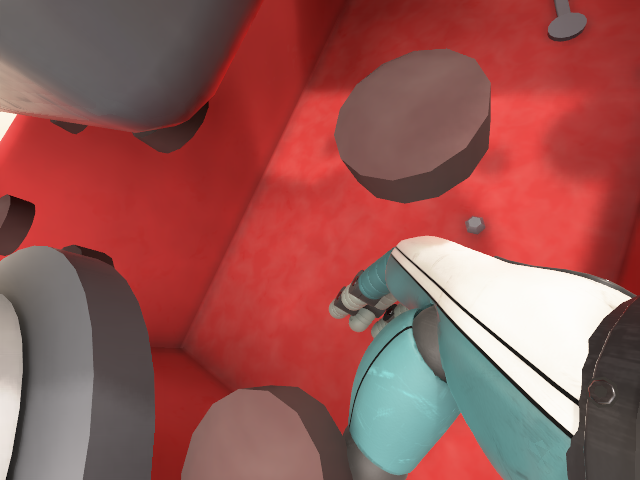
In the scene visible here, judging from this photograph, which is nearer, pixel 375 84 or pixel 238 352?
pixel 375 84

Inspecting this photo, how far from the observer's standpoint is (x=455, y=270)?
3.42 inches

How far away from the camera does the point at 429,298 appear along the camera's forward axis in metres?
0.09

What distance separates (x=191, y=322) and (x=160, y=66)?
0.73 metres

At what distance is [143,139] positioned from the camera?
19.8 cm

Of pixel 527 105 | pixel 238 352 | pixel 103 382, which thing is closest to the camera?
pixel 103 382

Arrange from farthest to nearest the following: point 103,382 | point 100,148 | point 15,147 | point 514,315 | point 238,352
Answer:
point 238,352
point 100,148
point 15,147
point 103,382
point 514,315

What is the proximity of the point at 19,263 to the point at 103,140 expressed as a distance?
0.45m

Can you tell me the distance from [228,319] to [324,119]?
1.761ft

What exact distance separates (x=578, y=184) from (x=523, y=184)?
0.233ft

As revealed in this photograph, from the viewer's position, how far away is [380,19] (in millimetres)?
797

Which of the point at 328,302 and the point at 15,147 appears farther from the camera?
the point at 328,302

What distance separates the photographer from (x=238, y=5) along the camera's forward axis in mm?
138

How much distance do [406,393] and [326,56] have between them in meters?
0.94

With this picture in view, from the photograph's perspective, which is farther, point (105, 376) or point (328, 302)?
point (328, 302)

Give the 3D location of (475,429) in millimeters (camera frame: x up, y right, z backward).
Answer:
(-40, 33, -65)

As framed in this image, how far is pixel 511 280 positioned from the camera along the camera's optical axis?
68mm

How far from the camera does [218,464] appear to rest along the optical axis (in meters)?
0.09

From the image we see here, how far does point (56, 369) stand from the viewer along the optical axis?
10.6 cm

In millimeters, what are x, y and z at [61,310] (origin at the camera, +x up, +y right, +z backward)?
(-27, -100, -119)

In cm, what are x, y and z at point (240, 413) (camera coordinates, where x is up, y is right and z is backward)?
(-5.4, -2.5, -9.6)

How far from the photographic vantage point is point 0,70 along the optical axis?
0.12m

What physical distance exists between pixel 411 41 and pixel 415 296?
0.81 metres
